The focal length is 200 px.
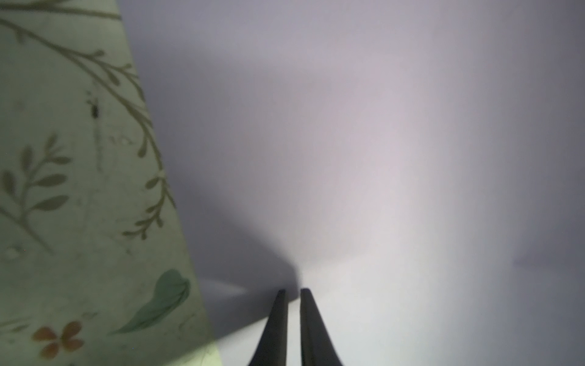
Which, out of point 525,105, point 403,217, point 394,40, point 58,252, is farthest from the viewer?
point 525,105

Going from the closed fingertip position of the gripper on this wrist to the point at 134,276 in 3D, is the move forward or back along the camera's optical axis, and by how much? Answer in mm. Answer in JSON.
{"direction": "back", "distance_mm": 22}

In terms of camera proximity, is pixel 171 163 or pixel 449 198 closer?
pixel 171 163

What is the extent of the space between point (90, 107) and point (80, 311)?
6.3cm

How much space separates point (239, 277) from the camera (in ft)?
0.29

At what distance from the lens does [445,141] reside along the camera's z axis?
0.395 feet

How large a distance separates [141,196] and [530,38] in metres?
0.24

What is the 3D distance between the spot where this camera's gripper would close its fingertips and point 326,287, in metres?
0.02

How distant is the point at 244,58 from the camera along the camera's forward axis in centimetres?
7.3

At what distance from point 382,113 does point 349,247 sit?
0.215 ft

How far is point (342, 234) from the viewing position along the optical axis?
105 millimetres

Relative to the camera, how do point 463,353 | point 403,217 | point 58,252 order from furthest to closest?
point 463,353 > point 403,217 > point 58,252

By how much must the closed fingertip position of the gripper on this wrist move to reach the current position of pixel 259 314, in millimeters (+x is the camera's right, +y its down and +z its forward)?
(-15, 8, 0)

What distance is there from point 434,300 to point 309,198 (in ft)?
0.44

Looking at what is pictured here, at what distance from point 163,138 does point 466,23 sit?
15.9 centimetres

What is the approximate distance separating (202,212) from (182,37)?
56 mm

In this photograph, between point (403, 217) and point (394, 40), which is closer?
point (394, 40)

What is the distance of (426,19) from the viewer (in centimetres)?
9.8

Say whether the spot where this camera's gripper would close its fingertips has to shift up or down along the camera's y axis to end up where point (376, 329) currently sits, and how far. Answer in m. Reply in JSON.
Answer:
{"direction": "down", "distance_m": 0.037}

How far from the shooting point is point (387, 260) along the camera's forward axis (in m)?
0.12

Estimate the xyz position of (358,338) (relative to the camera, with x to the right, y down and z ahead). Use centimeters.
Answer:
(4.1, 9.0, 12.5)

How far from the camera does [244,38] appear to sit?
7.2 centimetres

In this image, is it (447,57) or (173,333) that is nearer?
(173,333)

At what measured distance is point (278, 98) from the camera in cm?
8.0

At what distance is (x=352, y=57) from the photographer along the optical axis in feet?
0.28

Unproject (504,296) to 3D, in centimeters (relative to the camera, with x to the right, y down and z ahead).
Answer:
(20.6, 10.4, 19.7)

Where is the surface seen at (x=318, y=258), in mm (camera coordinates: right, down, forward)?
(14, 36, 103)
